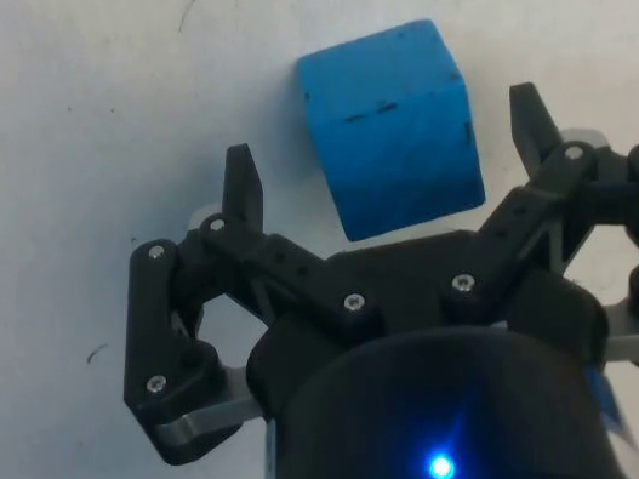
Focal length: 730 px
Q1. To grasp the blue cube, what opening width is needed, in cm? Format: JSON
A1. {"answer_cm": 4.8}

